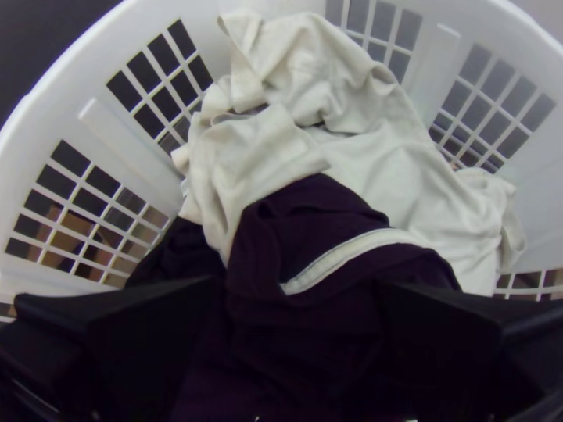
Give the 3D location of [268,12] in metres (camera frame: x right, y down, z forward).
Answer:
(-0.012, -0.162, 0.176)

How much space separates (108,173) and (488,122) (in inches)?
12.35

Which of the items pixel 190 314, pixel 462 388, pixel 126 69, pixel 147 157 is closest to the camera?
pixel 462 388

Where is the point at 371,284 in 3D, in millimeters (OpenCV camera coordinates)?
(36, 30, 102)

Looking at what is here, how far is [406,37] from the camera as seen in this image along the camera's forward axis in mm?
158

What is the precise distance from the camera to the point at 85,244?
0.634 feet

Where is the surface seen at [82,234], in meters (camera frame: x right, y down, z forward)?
(-0.174, 0.020, 0.188)

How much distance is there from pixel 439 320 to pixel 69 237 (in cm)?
25.3

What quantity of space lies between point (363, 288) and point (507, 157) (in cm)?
19.3

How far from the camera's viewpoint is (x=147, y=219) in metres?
0.244

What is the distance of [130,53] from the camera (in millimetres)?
150

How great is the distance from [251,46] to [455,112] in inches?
6.74

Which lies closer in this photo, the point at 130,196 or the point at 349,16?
the point at 349,16

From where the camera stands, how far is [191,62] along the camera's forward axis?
7.61 inches

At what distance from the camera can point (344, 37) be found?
0.512 feet

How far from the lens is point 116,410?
4.3cm

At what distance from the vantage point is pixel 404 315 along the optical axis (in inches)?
3.09

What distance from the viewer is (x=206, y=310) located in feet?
0.329

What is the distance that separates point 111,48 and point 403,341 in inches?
9.29

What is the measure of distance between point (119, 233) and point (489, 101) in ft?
1.107

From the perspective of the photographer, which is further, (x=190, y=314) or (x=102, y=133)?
(x=102, y=133)

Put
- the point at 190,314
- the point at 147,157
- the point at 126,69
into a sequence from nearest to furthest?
the point at 190,314 < the point at 126,69 < the point at 147,157

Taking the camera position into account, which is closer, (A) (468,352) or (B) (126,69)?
(A) (468,352)
